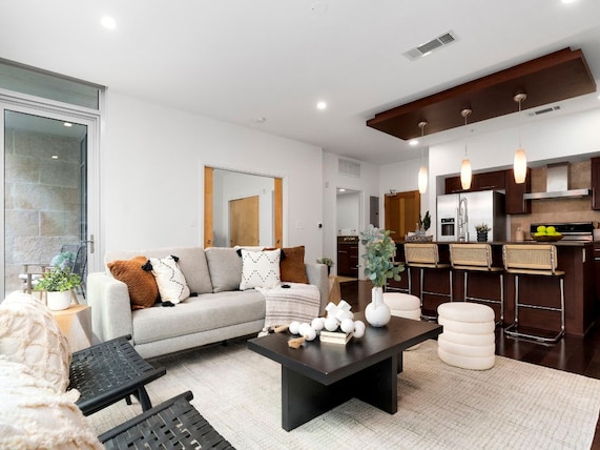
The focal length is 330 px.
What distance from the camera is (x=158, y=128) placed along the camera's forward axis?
4345 mm

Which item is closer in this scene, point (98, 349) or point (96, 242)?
point (98, 349)

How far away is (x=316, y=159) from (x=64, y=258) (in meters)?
4.50

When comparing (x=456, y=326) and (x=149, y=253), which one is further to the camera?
(x=149, y=253)

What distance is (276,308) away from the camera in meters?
3.16

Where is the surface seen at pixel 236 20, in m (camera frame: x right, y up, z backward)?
(-0.52, 1.67, -2.64)

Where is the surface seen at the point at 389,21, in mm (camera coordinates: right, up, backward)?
(727, 1666, -2705)

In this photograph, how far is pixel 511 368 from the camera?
2.65 m

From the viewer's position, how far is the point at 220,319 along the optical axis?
2.79 meters

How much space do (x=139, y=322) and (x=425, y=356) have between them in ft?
7.68

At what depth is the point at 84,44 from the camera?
9.57 feet

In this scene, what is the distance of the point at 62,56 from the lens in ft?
10.2

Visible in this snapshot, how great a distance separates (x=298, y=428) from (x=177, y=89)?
3786 millimetres

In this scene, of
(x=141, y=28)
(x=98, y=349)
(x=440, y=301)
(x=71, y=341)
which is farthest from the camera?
(x=440, y=301)

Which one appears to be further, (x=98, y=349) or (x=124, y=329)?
(x=124, y=329)

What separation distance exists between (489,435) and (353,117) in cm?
417

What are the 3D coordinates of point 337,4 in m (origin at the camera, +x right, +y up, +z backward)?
(0.28, 1.67, -2.49)

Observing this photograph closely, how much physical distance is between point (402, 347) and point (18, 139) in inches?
168

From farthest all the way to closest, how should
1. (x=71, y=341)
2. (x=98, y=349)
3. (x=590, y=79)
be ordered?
1. (x=590, y=79)
2. (x=71, y=341)
3. (x=98, y=349)

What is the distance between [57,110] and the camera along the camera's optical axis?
3.62 metres

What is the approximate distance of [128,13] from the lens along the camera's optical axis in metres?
2.52

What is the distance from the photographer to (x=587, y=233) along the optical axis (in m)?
5.11

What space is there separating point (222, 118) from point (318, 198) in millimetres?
2475
